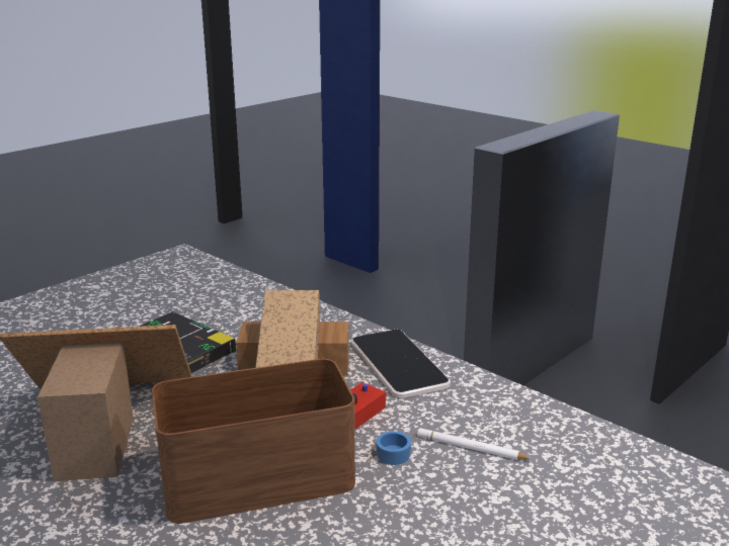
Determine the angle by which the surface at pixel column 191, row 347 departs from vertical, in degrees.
90
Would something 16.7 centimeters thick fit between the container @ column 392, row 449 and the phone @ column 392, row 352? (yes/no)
No
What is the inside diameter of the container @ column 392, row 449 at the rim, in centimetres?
2.7
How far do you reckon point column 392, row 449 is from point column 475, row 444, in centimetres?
8.5
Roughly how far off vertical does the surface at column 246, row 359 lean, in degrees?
0
